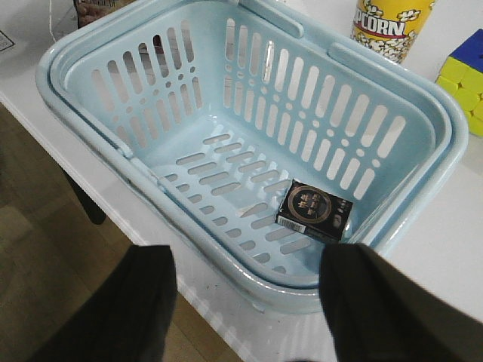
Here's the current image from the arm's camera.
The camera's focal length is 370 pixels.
the tissue real width - 7.3 centimeters
